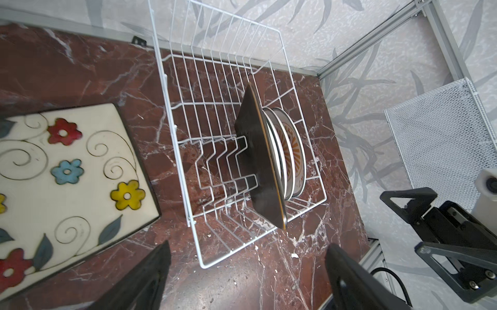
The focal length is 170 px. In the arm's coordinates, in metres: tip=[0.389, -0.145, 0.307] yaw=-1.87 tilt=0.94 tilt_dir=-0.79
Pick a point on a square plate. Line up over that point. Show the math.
Square plate: pixel (78, 200)
Going straight down, the gripper lands at: (161, 229)
Error right in the image ≈ -0.126 m
Error up in the image ≈ 0.044 m
Image right, in the arm's axes = (cos(yaw), sin(yaw)) = (cos(-1.87), sin(-1.87)) = (-0.295, -0.956)
Image up, in the arm's axes = (-sin(yaw), cos(yaw)) = (0.956, -0.295)
Move = error right * image right + error up * image up = -0.126 * (-0.295, -0.956) + 0.044 * (0.956, -0.295) = (0.079, 0.107) m
New position = tip + move = (0.389, -0.145) + (0.079, 0.107) = (0.468, -0.038) m
Length of the move = sqrt(0.079^2 + 0.107^2) = 0.133 m
Already lined up (within 0.02 m)? 0.133 >= 0.02, so no
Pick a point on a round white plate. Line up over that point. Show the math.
Round white plate: pixel (299, 156)
Going straight down, the gripper lands at: (161, 229)
Error right in the image ≈ 0.185 m
Error up in the image ≈ 0.115 m
Image right, in the arm's axes = (cos(yaw), sin(yaw)) = (cos(-1.87), sin(-1.87)) = (-0.295, -0.956)
Image up, in the arm's axes = (-sin(yaw), cos(yaw)) = (0.956, -0.295)
Move = error right * image right + error up * image up = 0.185 * (-0.295, -0.956) + 0.115 * (0.956, -0.295) = (0.055, -0.211) m
New position = tip + move = (0.389, -0.145) + (0.055, -0.211) = (0.444, -0.356) m
Length of the move = sqrt(0.055^2 + (-0.211)^2) = 0.218 m
Already lined up (within 0.02 m)? 0.218 >= 0.02, so no
